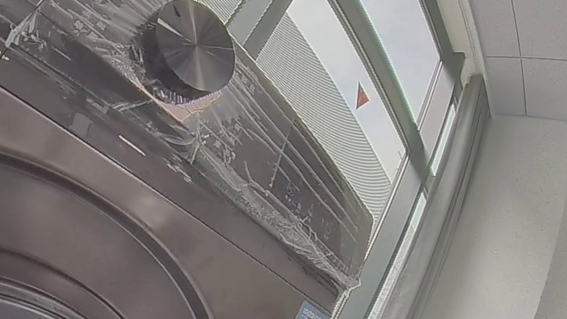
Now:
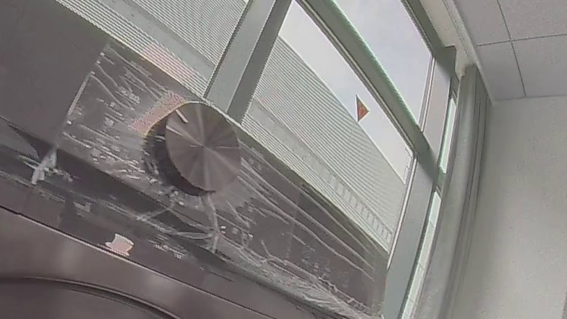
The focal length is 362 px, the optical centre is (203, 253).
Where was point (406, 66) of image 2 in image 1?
[412, 65]
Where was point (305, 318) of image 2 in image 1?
[281, 262]
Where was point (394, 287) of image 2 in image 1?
[368, 279]
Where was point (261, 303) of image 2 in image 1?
[236, 234]
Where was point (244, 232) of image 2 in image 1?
[227, 149]
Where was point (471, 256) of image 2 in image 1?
[448, 261]
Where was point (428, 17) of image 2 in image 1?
[442, 19]
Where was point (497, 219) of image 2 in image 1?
[479, 229]
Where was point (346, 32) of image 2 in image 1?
[358, 18]
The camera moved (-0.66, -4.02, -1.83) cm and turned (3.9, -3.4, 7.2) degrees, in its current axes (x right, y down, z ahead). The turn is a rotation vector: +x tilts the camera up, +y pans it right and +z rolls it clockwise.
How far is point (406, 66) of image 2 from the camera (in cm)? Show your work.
In image 1: (412, 65)
Lens distortion: too large to triangulate
Depth: about 189.6 cm
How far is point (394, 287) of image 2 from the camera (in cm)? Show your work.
In image 1: (368, 279)
Lens distortion: too large to triangulate
Depth: about 187.3 cm
